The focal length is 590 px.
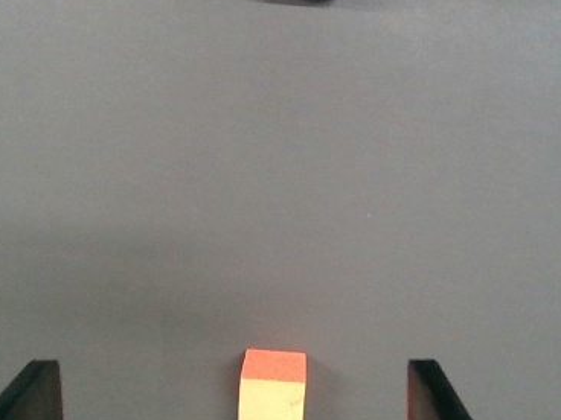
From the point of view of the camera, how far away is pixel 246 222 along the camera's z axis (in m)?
0.580

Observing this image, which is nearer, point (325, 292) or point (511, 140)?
point (511, 140)

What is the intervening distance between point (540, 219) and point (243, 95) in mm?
307

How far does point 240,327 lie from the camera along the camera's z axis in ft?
1.981

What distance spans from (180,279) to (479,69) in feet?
1.152

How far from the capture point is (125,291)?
60.0 cm

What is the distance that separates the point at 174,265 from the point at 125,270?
0.165ft

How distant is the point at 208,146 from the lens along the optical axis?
0.566m

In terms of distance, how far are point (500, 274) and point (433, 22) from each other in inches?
9.87

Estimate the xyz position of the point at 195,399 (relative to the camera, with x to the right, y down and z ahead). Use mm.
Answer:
(-89, 196, 623)

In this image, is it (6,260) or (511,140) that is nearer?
(511,140)

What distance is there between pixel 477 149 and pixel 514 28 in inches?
4.54

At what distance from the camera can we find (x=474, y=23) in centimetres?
53.4

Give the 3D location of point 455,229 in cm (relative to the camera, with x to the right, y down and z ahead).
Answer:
(16.7, 1.8, 57.4)

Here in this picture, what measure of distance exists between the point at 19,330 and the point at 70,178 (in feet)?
0.573

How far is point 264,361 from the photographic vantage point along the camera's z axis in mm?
588

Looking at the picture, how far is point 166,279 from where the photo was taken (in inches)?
23.46

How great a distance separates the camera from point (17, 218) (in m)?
0.588

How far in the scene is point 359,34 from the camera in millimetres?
539

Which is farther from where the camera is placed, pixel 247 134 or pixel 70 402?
pixel 70 402

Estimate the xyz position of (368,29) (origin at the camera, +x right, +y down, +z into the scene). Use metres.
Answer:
(0.081, -0.167, 0.538)
